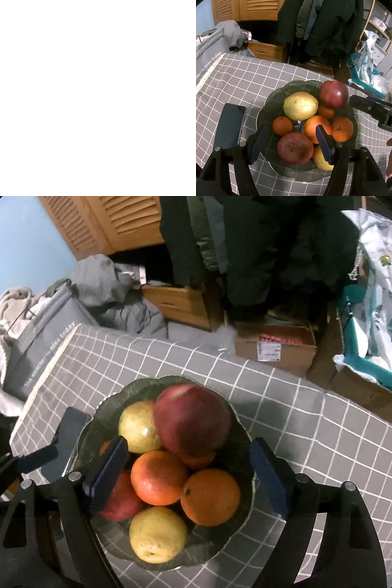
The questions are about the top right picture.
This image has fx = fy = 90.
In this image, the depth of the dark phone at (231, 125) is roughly 7.4 inches.
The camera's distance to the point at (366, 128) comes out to 9.6 inches.
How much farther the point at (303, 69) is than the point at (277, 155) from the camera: 4.6 inches.
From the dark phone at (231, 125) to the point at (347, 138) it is 11.4 inches.
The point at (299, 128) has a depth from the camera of 8.7 inches.
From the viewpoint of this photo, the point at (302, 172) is 6.7 inches away.
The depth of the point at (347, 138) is 6.9 inches.
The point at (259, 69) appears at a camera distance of 10.9 inches.
